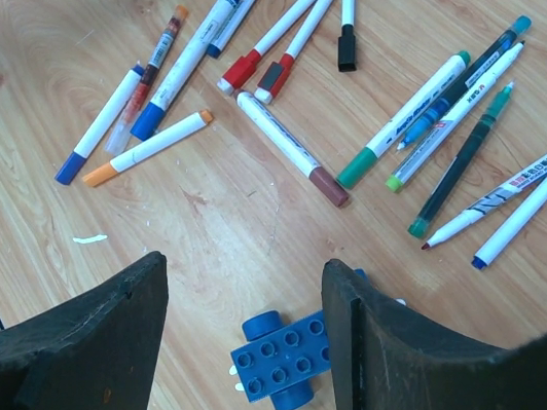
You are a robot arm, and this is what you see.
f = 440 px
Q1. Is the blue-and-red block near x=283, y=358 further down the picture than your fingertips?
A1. yes

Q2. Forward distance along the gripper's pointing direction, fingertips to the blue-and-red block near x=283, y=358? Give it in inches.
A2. 0.7

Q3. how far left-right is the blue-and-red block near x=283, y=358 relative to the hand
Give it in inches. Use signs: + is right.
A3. 0.7

